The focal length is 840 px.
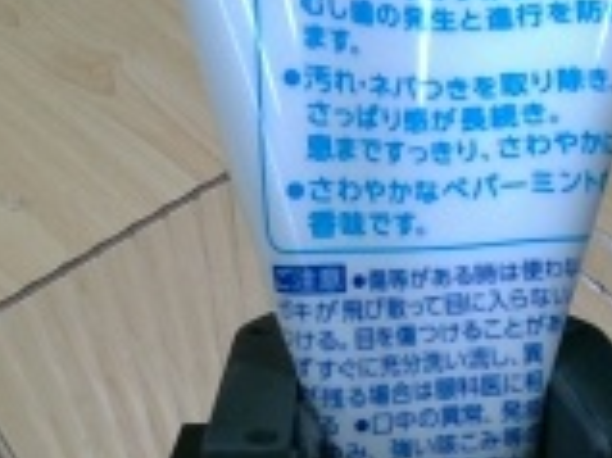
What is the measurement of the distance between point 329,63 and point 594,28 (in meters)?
0.024

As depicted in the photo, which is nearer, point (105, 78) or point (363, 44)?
point (363, 44)

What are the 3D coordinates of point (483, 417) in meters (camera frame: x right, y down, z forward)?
(0.017, 0.018, 0.077)

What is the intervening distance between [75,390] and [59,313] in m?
0.015

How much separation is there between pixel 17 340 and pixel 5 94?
234 millimetres

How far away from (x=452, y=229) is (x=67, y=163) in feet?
0.843

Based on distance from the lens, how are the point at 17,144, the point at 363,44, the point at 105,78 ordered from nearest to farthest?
the point at 363,44
the point at 17,144
the point at 105,78

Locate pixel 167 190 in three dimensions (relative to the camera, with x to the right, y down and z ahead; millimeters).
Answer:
(-49, -13, 302)

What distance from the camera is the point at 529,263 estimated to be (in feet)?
0.249

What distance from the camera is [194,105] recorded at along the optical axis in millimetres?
338

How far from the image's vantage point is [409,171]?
75mm

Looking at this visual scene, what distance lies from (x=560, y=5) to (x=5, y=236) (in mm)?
244

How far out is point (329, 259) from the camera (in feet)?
0.249

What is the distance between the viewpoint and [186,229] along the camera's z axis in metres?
0.143

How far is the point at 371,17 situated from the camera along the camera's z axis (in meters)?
0.074

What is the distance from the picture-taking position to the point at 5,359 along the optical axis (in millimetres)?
128

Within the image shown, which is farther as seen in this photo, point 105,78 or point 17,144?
point 105,78

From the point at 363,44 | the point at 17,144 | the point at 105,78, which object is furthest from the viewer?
the point at 105,78

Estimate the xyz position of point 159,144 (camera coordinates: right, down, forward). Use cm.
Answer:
(-5.4, -3.1, 32.1)

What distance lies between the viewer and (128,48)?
0.365 meters

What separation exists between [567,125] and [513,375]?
2.3 centimetres

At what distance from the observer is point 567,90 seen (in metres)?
0.075

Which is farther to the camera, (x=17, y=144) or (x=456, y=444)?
(x=17, y=144)
